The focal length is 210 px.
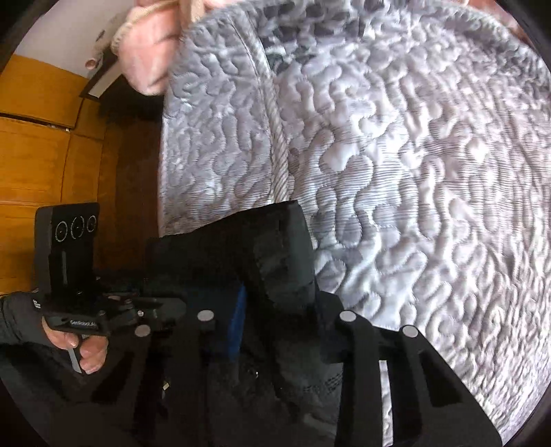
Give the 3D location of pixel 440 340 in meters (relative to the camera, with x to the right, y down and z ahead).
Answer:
(0.143, 0.100, 0.122)

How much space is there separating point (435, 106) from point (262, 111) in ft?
0.524

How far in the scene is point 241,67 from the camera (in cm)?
17.6

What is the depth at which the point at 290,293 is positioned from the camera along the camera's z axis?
0.317 ft

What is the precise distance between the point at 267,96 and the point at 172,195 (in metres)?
0.151

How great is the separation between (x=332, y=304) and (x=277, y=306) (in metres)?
0.027

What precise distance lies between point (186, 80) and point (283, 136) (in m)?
0.132

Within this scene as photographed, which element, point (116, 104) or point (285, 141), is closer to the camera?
point (285, 141)

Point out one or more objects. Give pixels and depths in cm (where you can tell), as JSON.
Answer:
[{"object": "pants", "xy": [241, 261]}, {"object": "grey quilted bedspread", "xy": [413, 172], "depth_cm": 12.9}]

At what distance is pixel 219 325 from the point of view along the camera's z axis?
2.81 inches

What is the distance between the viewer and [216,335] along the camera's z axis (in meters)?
0.067

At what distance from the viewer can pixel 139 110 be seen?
0.714 metres

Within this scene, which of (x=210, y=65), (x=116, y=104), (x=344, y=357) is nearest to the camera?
(x=344, y=357)

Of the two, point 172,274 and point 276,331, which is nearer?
point 276,331

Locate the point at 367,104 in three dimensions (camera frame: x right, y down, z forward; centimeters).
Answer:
(7.2, -9.7, 13.6)

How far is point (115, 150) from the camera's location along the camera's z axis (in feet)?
3.077

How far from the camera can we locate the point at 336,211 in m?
0.150

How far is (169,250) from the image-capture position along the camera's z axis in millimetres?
142
